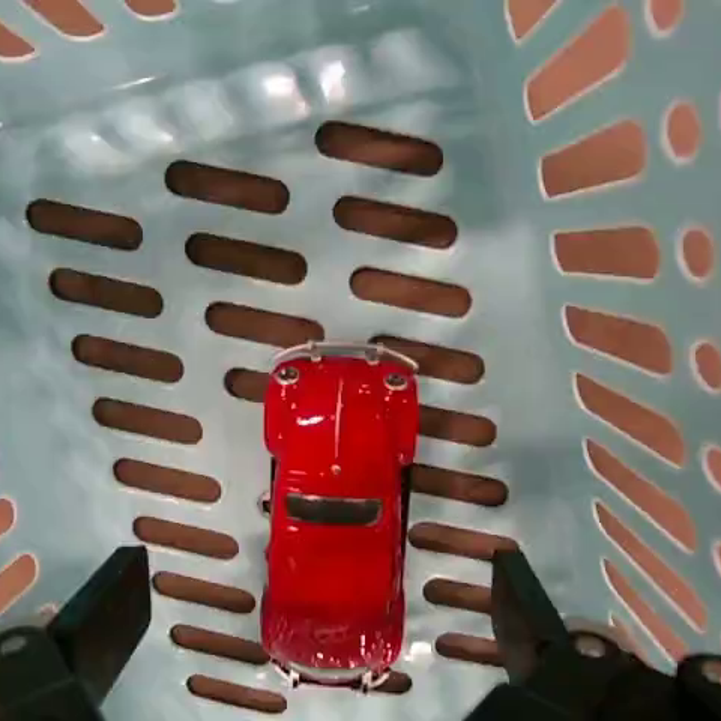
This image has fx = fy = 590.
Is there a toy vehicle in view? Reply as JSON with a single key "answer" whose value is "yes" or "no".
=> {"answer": "yes"}
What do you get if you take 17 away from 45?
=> The result is 28.
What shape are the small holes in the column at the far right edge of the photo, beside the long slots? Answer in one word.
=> Oval
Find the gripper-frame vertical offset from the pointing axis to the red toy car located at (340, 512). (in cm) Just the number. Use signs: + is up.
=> 1.3
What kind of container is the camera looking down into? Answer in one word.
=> Basket
